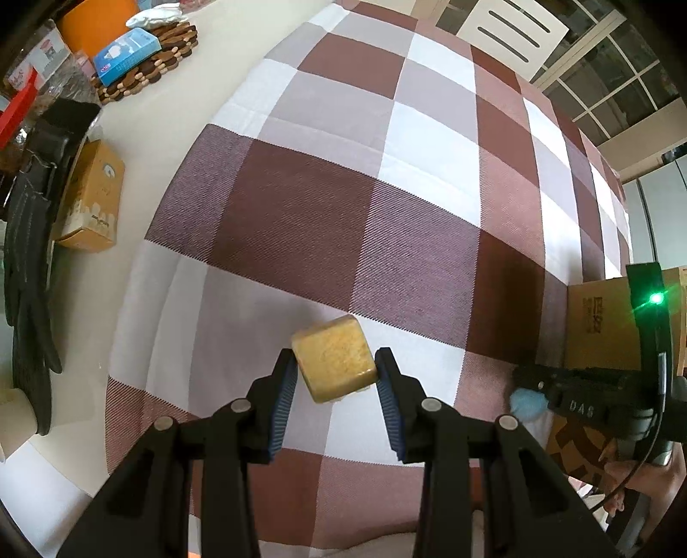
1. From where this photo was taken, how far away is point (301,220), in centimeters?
19.0
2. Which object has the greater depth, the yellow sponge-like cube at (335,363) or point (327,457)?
point (327,457)
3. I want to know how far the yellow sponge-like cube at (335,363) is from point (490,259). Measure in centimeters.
18.7
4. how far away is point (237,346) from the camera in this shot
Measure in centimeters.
17.3
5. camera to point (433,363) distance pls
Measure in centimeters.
19.5
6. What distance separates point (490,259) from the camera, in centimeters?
21.6
